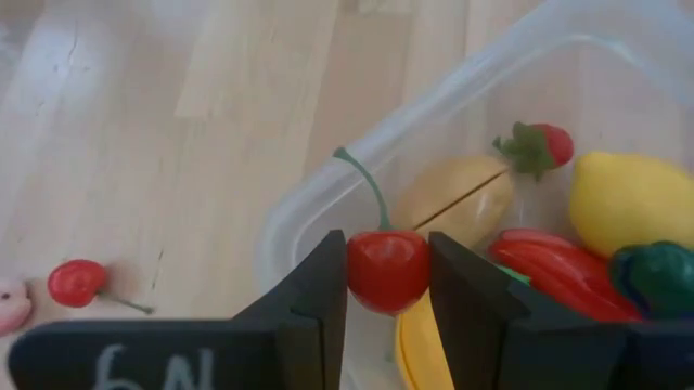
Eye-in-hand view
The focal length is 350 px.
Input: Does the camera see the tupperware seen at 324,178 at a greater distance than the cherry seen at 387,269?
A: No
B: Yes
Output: B
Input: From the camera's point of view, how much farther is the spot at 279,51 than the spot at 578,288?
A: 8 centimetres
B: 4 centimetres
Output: A
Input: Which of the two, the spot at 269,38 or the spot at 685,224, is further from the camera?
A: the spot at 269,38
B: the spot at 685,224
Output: A
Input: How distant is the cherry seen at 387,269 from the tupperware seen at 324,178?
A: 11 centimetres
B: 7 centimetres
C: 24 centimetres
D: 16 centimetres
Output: A
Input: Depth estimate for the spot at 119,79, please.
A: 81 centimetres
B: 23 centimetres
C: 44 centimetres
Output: B
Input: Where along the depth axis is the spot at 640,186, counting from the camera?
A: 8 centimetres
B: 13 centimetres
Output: B
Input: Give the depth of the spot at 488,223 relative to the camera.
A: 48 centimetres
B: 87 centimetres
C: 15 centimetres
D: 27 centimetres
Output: C
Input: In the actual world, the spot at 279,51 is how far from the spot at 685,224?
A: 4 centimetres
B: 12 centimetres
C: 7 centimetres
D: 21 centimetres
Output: D
